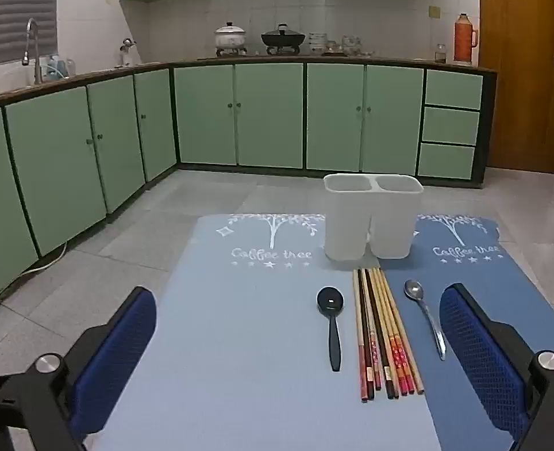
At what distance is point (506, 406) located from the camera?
65 mm

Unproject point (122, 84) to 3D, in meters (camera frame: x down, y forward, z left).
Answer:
(-0.756, 1.716, 0.874)

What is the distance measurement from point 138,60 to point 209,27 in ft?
2.145

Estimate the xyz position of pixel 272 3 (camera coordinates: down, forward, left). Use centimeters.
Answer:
(-166.3, 228.5, 5.8)

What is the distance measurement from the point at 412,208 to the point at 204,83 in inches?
80.09

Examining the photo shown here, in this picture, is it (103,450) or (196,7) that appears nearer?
(103,450)

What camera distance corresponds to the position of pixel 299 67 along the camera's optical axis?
1989 millimetres

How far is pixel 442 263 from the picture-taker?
1.740 ft

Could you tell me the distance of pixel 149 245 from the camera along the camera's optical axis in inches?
62.70

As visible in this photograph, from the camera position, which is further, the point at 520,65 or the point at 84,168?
the point at 520,65

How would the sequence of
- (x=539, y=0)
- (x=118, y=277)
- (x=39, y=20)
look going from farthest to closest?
1. (x=539, y=0)
2. (x=39, y=20)
3. (x=118, y=277)

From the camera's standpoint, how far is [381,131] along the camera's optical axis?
6.721ft

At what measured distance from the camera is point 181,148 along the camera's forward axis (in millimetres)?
2458

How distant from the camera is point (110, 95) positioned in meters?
1.632

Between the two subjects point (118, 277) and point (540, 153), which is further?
point (540, 153)

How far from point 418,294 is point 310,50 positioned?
6.866ft

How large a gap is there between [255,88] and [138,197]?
101.1 centimetres

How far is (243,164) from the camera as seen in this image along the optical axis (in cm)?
239.6

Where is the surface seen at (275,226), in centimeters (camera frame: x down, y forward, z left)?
(0.2, 65.9, 0.3)

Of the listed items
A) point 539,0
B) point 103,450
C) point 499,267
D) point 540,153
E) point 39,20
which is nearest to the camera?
point 103,450

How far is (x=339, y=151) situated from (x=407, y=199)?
1.750 m

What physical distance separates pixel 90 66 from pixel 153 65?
51.7 cm

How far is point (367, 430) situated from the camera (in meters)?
0.294
